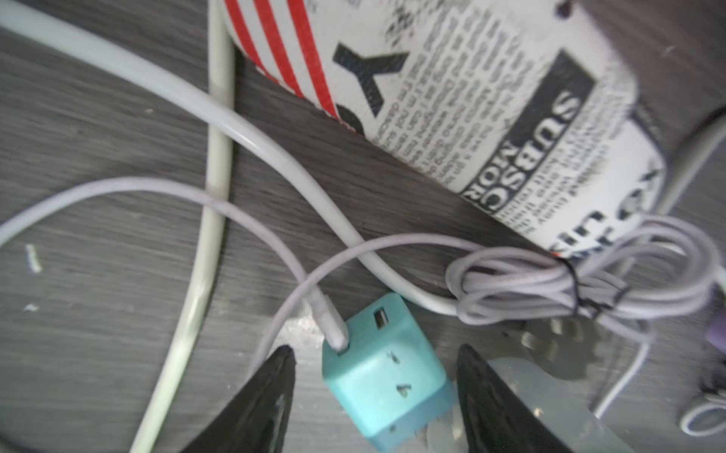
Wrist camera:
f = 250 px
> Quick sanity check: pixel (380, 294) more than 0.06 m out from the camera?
Yes.
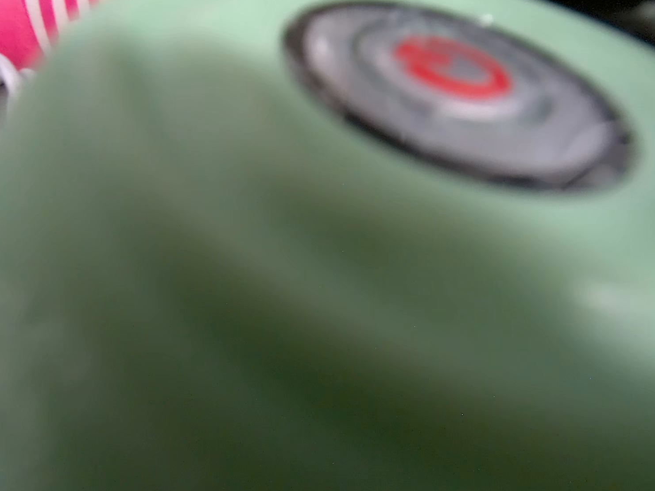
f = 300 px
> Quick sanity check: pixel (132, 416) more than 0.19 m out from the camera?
No.
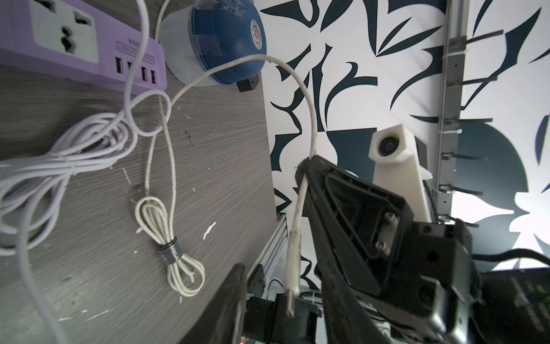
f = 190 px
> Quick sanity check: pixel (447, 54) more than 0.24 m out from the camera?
Yes.
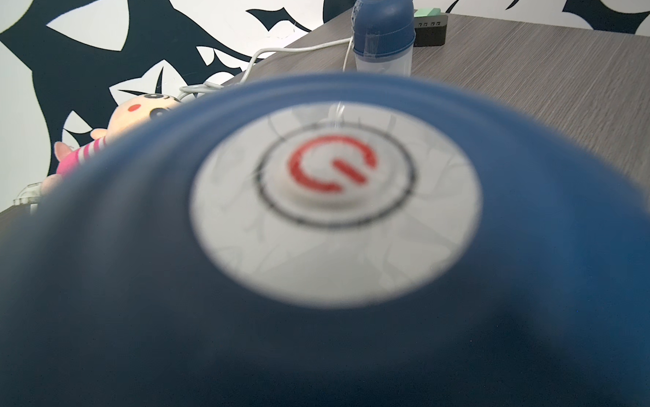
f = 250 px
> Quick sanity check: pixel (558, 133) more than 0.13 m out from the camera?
Yes.
